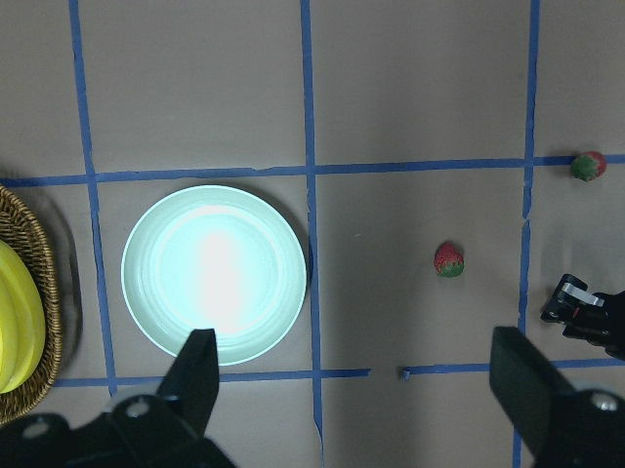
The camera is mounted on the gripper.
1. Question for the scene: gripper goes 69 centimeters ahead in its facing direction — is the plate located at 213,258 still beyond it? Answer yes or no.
No.
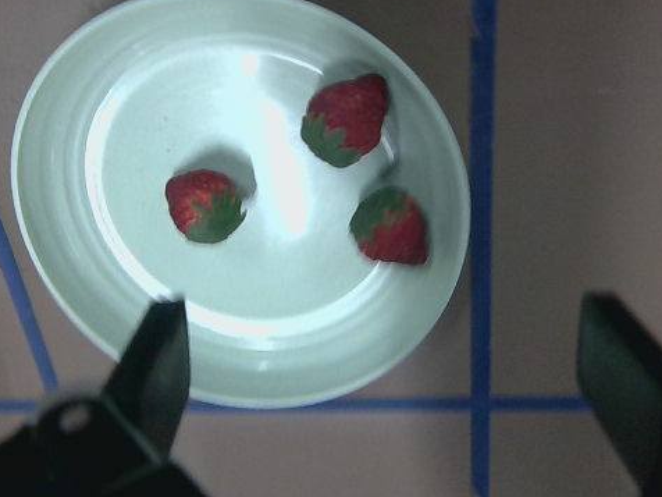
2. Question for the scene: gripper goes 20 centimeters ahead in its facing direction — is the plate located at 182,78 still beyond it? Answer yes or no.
No.
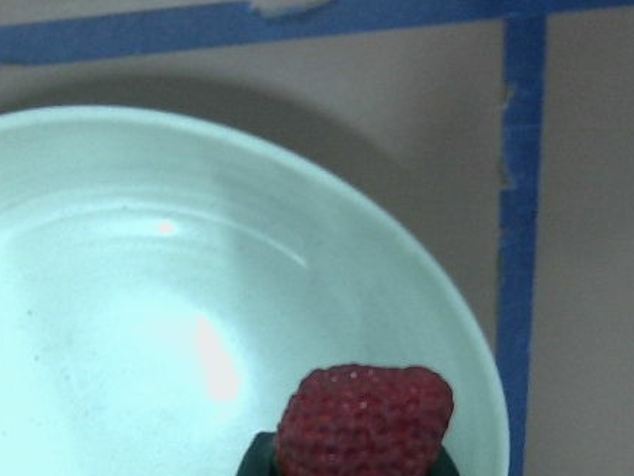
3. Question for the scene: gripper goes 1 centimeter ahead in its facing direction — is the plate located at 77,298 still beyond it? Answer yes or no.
Yes.
